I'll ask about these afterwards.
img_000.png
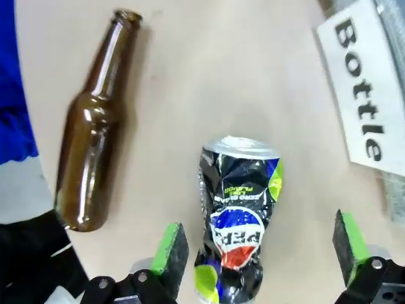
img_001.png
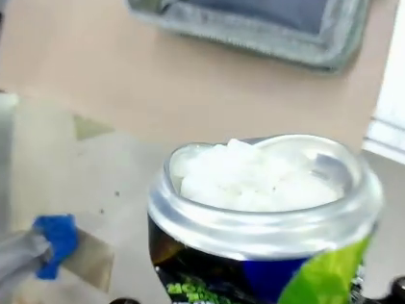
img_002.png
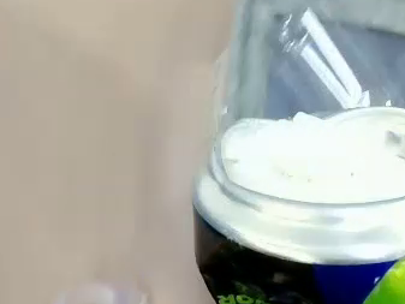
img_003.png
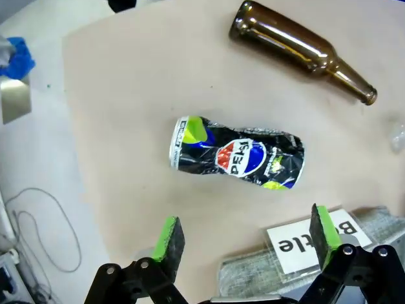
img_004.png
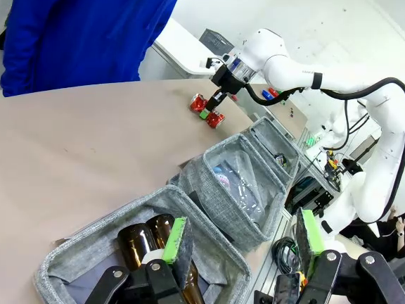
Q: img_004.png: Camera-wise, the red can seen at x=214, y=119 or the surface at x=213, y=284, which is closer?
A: surface at x=213, y=284
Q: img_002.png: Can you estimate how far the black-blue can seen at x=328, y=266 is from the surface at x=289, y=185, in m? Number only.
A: 0.021
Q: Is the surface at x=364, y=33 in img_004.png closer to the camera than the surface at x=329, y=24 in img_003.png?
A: No.
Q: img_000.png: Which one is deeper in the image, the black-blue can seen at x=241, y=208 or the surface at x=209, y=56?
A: surface at x=209, y=56
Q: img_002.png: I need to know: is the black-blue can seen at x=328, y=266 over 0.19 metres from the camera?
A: No.
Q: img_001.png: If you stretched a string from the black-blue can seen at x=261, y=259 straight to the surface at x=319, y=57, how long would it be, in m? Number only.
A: 0.271
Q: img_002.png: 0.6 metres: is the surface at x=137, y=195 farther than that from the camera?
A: No.
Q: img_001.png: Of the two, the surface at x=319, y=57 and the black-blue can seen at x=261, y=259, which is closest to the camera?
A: black-blue can seen at x=261, y=259
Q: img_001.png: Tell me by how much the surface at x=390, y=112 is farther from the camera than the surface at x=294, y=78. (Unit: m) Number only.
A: 0.068
